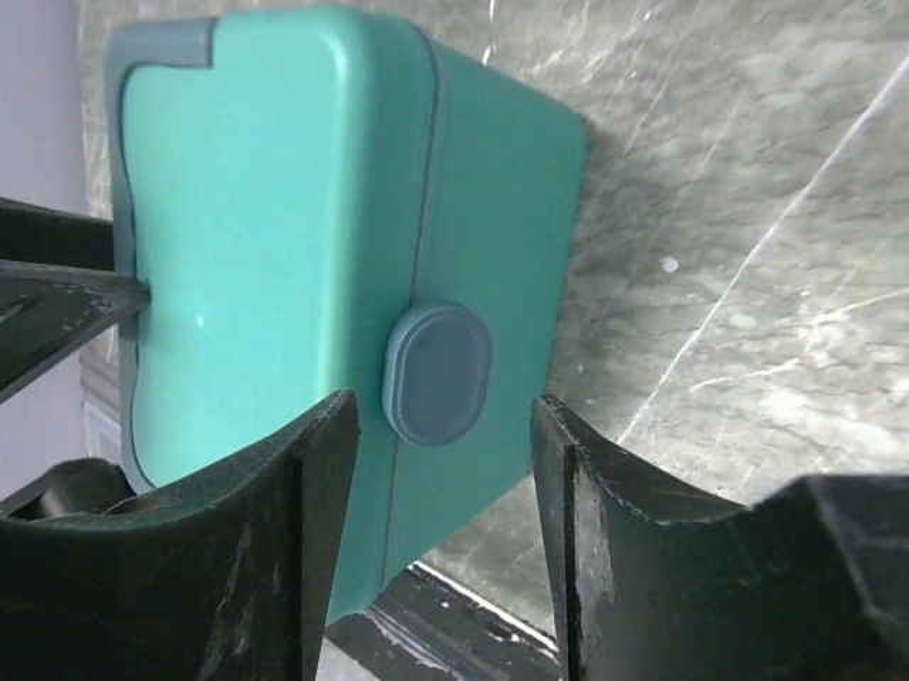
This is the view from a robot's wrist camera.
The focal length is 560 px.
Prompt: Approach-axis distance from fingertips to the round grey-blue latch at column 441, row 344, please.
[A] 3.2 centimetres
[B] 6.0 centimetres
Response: A

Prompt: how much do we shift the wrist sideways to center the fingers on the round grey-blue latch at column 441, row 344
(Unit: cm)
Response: left 0.5 centimetres

